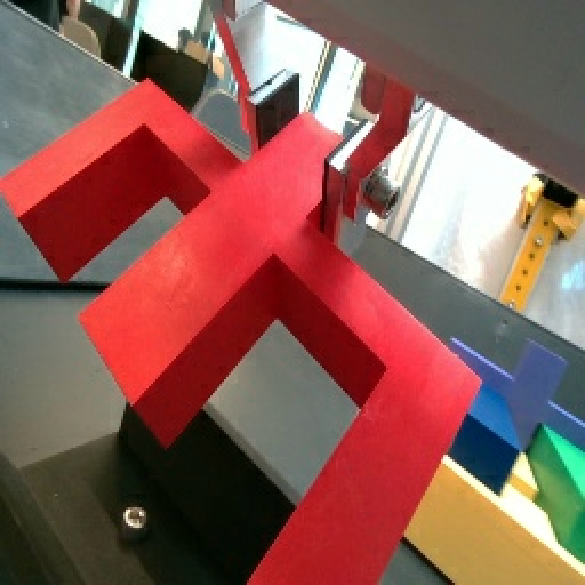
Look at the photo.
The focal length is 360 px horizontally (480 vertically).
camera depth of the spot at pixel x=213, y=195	11.8 centimetres
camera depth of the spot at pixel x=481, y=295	51.5 centimetres
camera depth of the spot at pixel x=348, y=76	256.5 centimetres
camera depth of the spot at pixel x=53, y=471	15.9 centimetres
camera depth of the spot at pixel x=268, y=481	15.1 centimetres
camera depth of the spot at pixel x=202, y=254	10.8 centimetres
